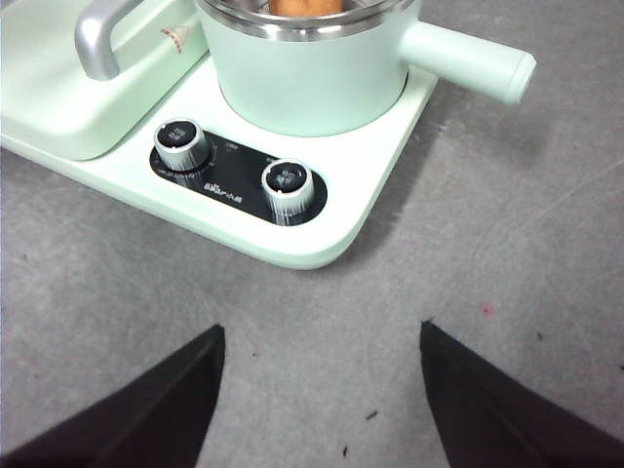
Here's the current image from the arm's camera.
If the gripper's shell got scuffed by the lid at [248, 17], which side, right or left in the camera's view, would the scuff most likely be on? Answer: left
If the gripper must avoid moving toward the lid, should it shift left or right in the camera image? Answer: right
